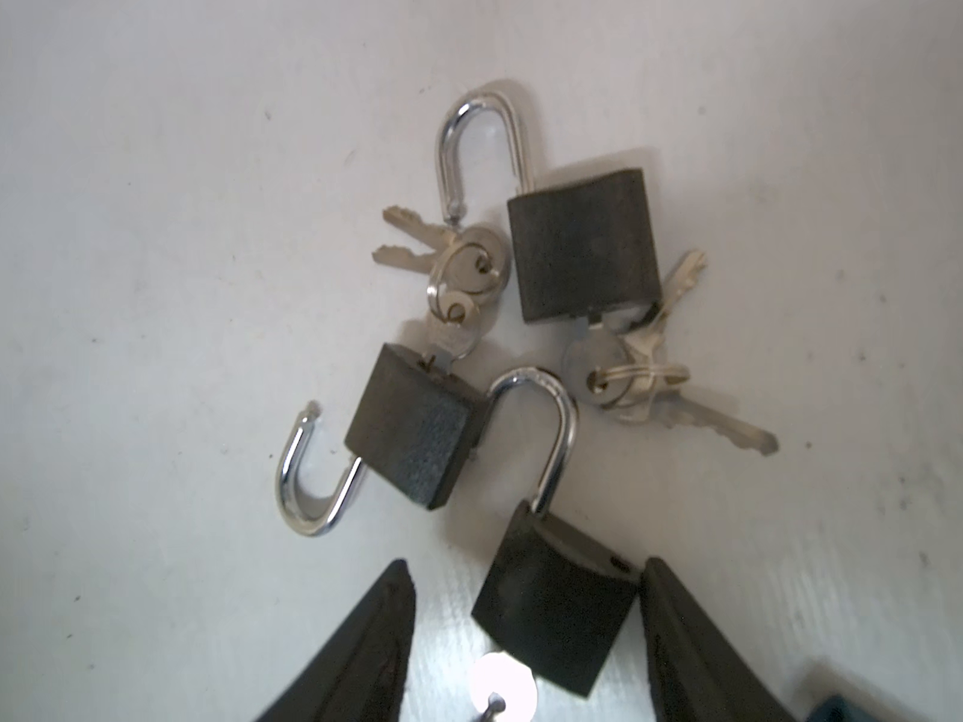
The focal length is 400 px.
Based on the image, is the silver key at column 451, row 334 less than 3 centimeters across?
Yes.
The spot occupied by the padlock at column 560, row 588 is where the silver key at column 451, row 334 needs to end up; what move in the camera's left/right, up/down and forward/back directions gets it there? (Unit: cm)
right by 2.7; down by 5.4; back by 1.6
